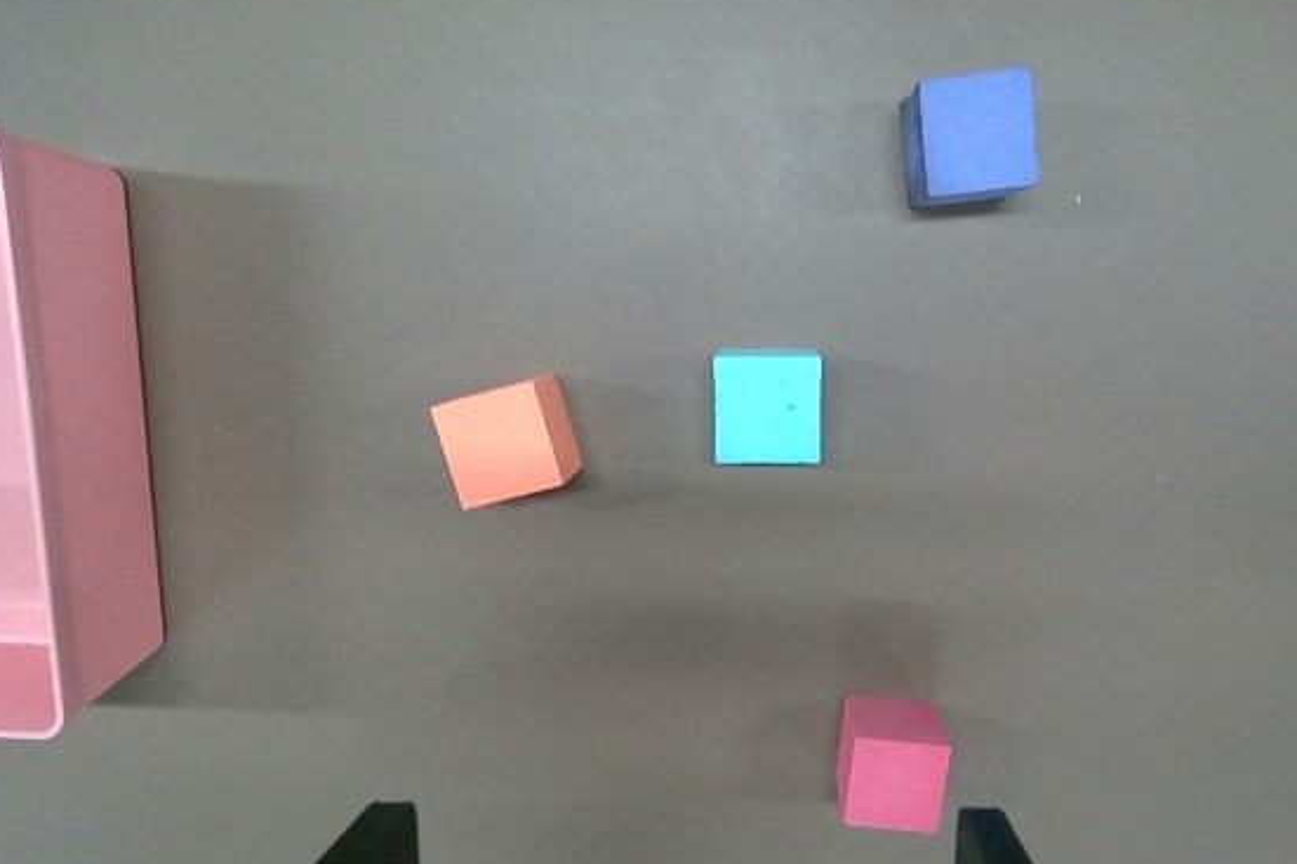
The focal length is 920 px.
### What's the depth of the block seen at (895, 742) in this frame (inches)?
Approximately 21.3 in.

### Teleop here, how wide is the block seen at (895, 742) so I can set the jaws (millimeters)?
Approximately 66 mm.

